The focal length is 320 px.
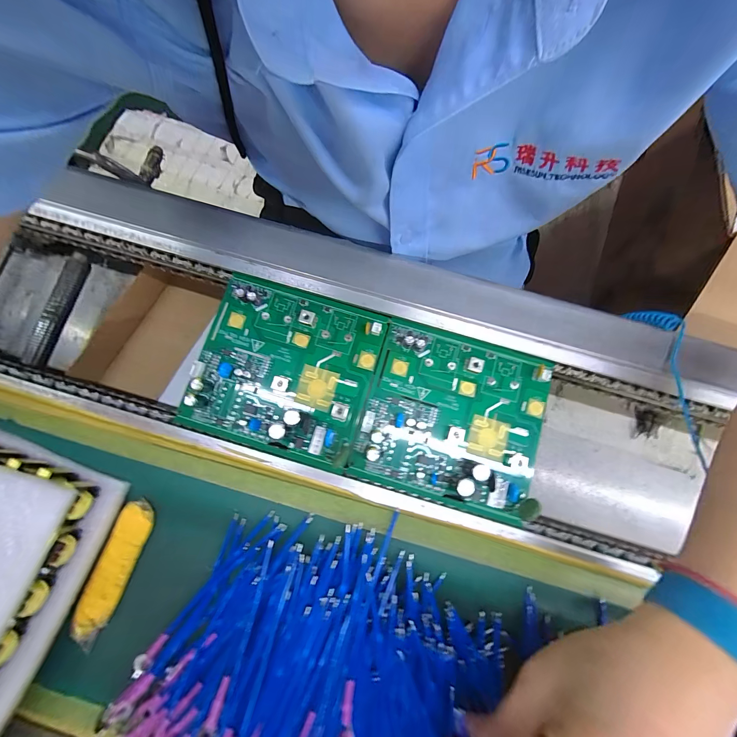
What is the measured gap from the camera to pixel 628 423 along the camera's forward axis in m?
0.348

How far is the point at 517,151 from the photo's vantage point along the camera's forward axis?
19.8 cm

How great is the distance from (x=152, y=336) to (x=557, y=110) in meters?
0.403

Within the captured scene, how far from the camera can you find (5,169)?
0.138 metres

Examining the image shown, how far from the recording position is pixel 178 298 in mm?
370

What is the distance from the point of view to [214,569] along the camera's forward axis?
212 mm

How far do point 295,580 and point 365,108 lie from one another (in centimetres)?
26.8

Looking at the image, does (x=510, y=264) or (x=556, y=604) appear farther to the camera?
(x=510, y=264)

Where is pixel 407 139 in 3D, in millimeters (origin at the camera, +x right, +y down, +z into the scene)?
(20, -118, 167)

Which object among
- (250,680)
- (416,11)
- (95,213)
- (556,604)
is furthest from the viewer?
(95,213)

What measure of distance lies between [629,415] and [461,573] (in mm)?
269

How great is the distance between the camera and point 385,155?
177mm

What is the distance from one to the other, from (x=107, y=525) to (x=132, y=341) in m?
0.211

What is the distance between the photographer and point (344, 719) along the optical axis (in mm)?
181

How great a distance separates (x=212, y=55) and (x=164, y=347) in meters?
0.286

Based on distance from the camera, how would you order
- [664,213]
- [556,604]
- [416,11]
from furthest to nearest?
[664,213] → [556,604] → [416,11]

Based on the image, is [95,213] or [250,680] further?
[95,213]

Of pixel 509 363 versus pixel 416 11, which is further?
pixel 509 363

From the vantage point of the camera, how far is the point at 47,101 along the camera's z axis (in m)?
0.137

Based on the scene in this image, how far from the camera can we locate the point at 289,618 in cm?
19.5

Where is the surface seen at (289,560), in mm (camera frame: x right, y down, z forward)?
(-51, 123, 207)

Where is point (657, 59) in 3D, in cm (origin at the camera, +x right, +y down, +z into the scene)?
(12.1, -13.0, 13.6)

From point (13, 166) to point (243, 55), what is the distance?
0.115 meters
